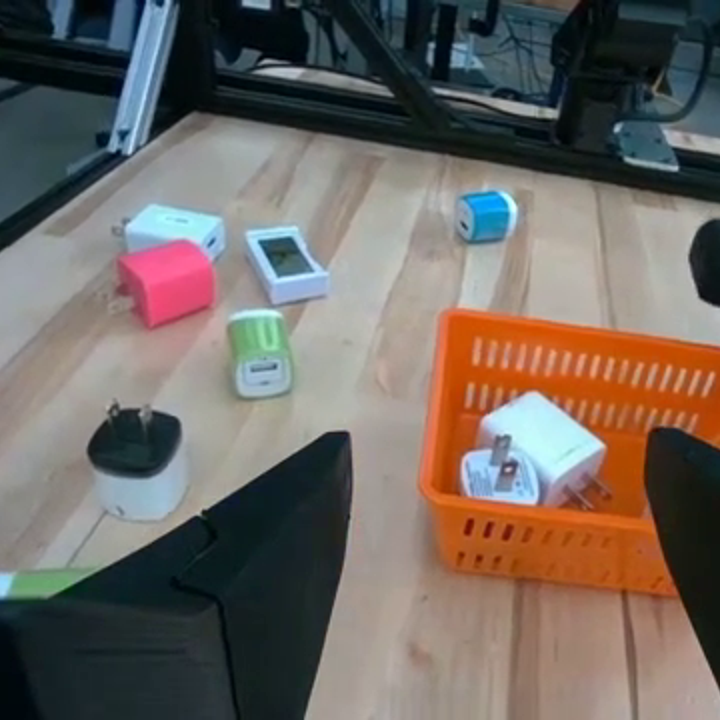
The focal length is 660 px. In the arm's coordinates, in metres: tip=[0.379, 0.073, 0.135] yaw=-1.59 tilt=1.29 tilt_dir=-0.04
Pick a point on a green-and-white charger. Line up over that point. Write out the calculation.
Green-and-white charger: pixel (259, 329)
Going straight down, the gripper lands: below the image
Offset right in the image ≈ -0.098 m
Offset up in the image ≈ 0.186 m
Image right, in the arm's axes = (cos(yaw), sin(yaw)) = (cos(-1.59), sin(-1.59)) = (-0.019, -1.000)
Image up, in the arm's axes = (-sin(yaw), cos(yaw)) = (1.000, -0.019)
Move = offset right × image right + offset up × image up = -0.098 × (-0.019, -1.000) + 0.186 × (1.000, -0.019) = (0.188, 0.094) m
Goal = tip + move = (0.379, 0.073) + (0.188, 0.094) = (0.567, 0.167) m
Distance to move = √(0.188² + 0.094²) = 0.210 m
Lined up before moving (within 0.02 m)? 0.210 ≥ 0.02, so no
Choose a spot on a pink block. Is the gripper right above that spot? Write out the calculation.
Pink block: pixel (165, 273)
Going straight down, the gripper lands: below the image
Offset right in the image ≈ -0.155 m
Offset up in the image ≈ 0.222 m
Image right, in the arm's axes = (cos(yaw), sin(yaw)) = (cos(-1.59), sin(-1.59)) = (-0.019, -1.000)
Image up, in the arm's axes = (-sin(yaw), cos(yaw)) = (1.000, -0.019)
Move = offset right × image right + offset up × image up = -0.155 × (-0.019, -1.000) + 0.222 × (1.000, -0.019) = (0.225, 0.151) m
Goal = tip + move = (0.379, 0.073) + (0.225, 0.151) = (0.604, 0.224) m
Distance to move = √(0.225² + 0.151²) = 0.271 m
Lined up (within 0.02 m)? 0.271 ≥ 0.02, so no
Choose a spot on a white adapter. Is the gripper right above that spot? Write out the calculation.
White adapter: pixel (565, 451)
Going straight down, the gripper lands: below the image
Offset right in the image ≈ 0.047 m
Offset up in the image ≈ 0.126 m
Image right, in the arm's axes = (cos(yaw), sin(yaw)) = (cos(-1.59), sin(-1.59)) = (-0.019, -1.000)
Image up, in the arm's axes = (-sin(yaw), cos(yaw)) = (1.000, -0.019)
Move = offset right × image right + offset up × image up = 0.047 × (-0.019, -1.000) + 0.126 × (1.000, -0.019) = (0.125, -0.049) m
Goal = tip + move = (0.379, 0.073) + (0.125, -0.049) = (0.504, 0.024) m
Distance to move = √(0.125² + (-0.049)²) = 0.134 m
Lined up (within 0.02 m)? 0.134 ≥ 0.02, so no
